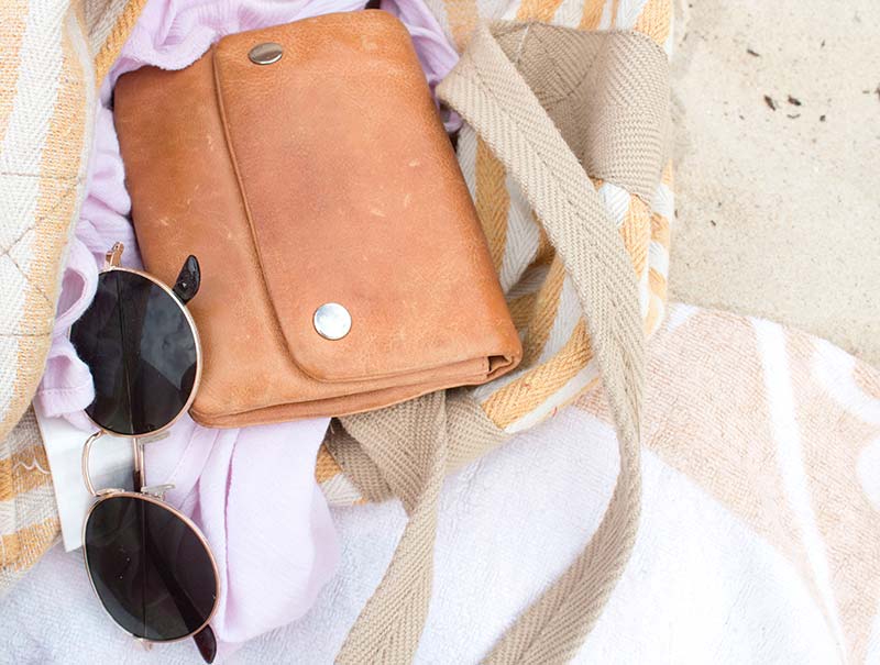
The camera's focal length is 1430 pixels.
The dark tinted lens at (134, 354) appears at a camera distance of 19.3 inches.
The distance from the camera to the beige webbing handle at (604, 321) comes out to 18.8 inches.
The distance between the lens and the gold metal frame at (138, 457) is 19.7 inches.
